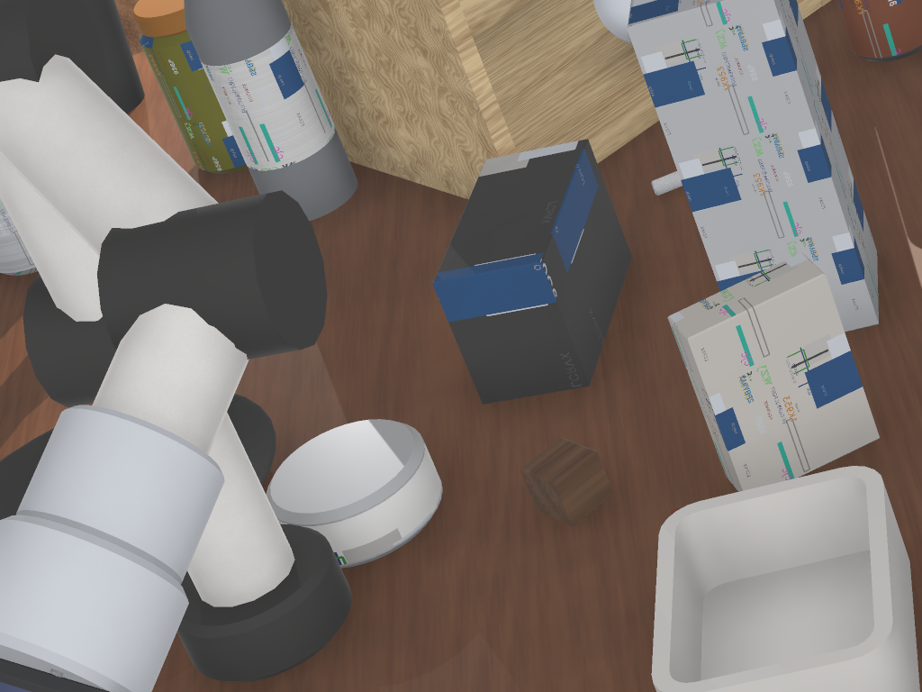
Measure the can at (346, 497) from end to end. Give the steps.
True span: about 7.7 cm
Endpoints: (290, 524), (430, 458)
Span in the image = sqrt((430 - 290)^2 + (524 - 458)^2) = 155 px
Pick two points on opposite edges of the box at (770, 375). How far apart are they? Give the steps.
True span: about 7.4 cm
Endpoints: (699, 402), (849, 347)
Span in the image = sqrt((849 - 699)^2 + (402 - 347)^2) = 160 px
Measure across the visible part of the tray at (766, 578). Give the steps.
True span: about 10.8 cm
Endpoints: (656, 578), (910, 578)
Span in the image = 910 - 656 = 254 px
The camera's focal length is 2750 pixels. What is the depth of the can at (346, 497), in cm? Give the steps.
Depth = focal length * true span / span in the image = 2750 * 7.7 / 155 = 136.6 cm
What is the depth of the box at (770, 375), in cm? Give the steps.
Depth = focal length * true span / span in the image = 2750 * 7.4 / 160 = 127.2 cm
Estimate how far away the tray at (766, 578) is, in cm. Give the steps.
Depth = focal length * true span / span in the image = 2750 * 10.8 / 254 = 116.9 cm
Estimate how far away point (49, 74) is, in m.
1.146
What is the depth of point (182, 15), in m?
1.749
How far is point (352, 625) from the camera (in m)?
1.316
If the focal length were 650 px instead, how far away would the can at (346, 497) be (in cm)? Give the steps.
Depth = focal length * true span / span in the image = 650 * 7.7 / 155 = 32.3 cm
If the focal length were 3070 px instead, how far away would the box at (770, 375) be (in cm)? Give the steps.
Depth = focal length * true span / span in the image = 3070 * 7.4 / 160 = 142.0 cm
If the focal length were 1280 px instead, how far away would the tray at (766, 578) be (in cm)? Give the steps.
Depth = focal length * true span / span in the image = 1280 * 10.8 / 254 = 54.4 cm
